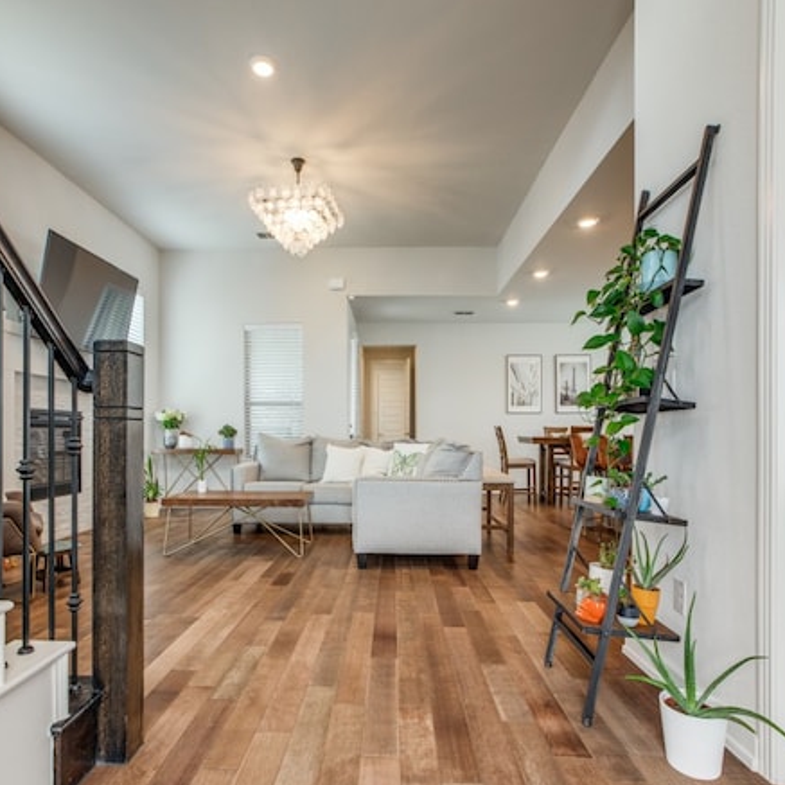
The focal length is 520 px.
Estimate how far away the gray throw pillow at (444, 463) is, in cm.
397.1
